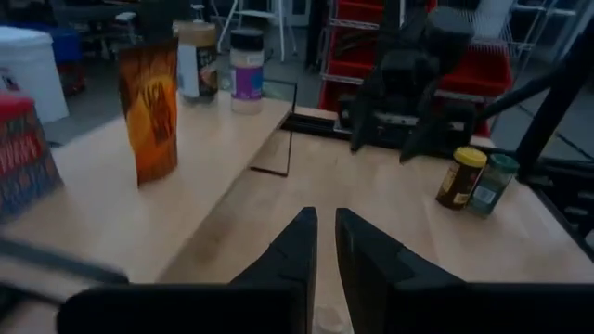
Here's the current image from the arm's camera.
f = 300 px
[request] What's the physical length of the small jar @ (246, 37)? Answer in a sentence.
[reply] The actual length of the small jar @ (246, 37) is close to 11.3 cm.
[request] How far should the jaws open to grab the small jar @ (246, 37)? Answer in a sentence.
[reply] Width-wise, the small jar @ (246, 37) comes in at 4.2 cm.
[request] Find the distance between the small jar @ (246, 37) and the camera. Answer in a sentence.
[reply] Along the camera's viewing axis, the small jar @ (246, 37) is 39.5 cm out.
